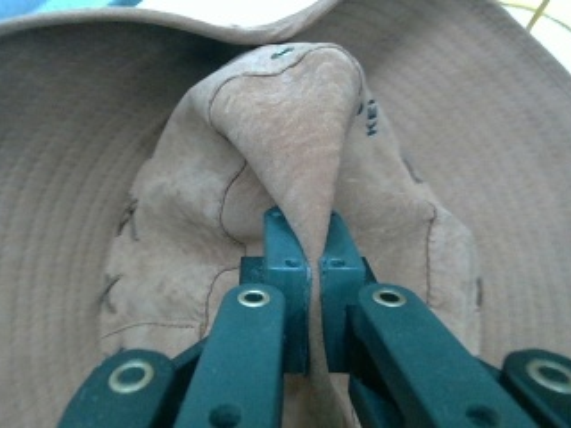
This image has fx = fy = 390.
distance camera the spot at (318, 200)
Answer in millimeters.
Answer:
I'd estimate 94mm.
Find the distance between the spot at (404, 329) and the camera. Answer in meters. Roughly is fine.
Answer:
It's 0.07m away.
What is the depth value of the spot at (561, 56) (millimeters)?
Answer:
Depth: 375mm.
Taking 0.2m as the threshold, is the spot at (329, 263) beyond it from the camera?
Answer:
no
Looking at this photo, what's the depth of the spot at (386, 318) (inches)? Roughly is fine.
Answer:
The spot at (386, 318) sits about 3in away.
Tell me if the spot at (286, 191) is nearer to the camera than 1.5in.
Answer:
no
